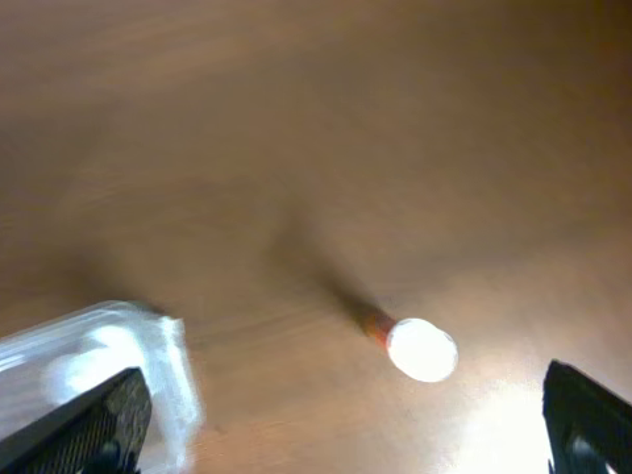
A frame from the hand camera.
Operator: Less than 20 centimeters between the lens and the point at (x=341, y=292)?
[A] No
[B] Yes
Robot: A
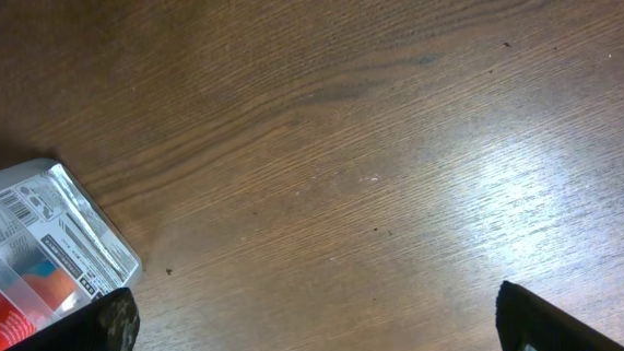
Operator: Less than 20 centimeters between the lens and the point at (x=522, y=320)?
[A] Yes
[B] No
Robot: A
